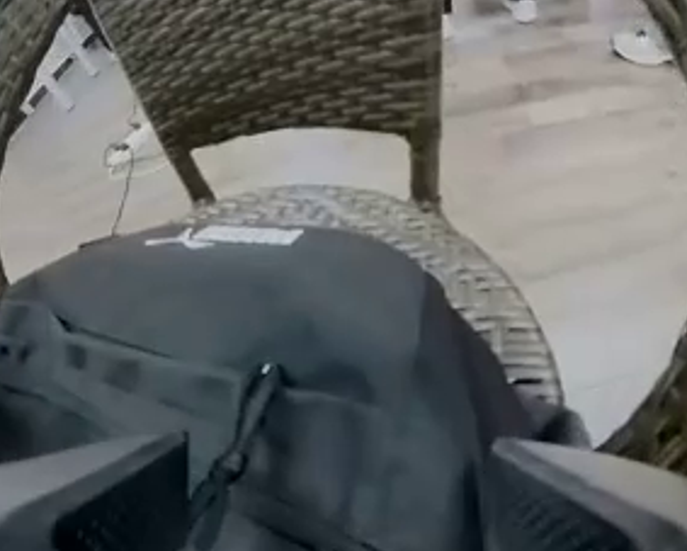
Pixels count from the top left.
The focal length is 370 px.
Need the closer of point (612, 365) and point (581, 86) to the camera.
point (612, 365)
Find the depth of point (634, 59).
32.8 inches
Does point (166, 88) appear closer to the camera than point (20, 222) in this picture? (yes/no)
yes
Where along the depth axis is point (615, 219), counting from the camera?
25.8 inches
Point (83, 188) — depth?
49.9 inches
